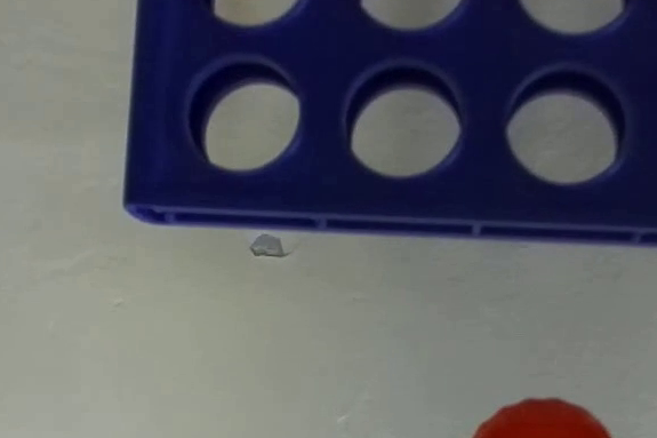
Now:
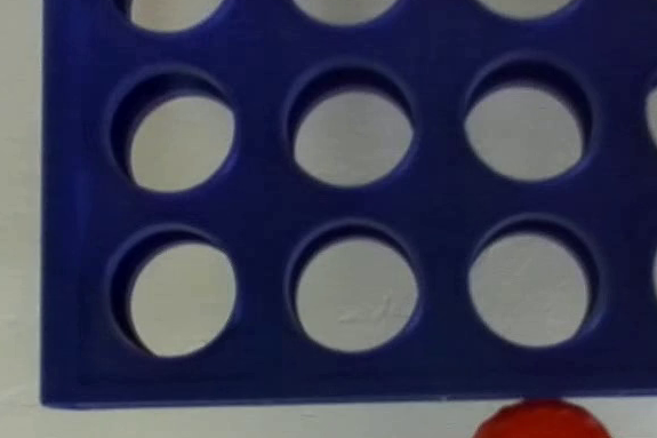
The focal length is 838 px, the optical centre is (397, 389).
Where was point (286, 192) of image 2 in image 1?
[349, 31]
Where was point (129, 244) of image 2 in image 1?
[209, 70]
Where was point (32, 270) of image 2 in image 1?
[112, 143]
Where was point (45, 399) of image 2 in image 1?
[127, 201]
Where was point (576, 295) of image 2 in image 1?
hidden
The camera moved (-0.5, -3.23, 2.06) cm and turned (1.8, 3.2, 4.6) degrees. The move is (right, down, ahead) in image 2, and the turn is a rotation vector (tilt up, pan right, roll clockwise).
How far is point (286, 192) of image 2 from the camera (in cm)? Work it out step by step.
Same point in image 1: (349, 31)
Lens distortion: small
Corrected for the turn = (349, 31) rotated by (-1.8, -3.2, -4.6) degrees = (275, 67)
Parallax in y = 67 - 192 = -125 px
Pixels from centre = 67 - 389 = -322 px
Depth = (focal length * move down - pixels from centre * move ahead) / parallax = (838 * (-3.23) - (-322) * 2.06) / (-125) = (-2706.74 - (-663.32)) / (-125) = -2043.42 / (-125) = 16.3 cm
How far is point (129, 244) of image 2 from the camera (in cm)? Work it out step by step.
Same point in image 1: (209, 70)
Lens distortion: small
Corrected for the turn = (209, 70) rotated by (-1.8, -3.2, -4.6) degrees = (137, 113)
Parallax in y = 113 - 244 = -131 px
Pixels from centre = 113 - 389 = -276 px
Depth = (focal length * move down - pixels from centre * move ahead) / parallax = (838 * (-3.23) - (-276) * 2.06) / (-131) = (-2706.74 - (-568.56)) / (-131) = -2138.18 / (-131) = 16.3 cm
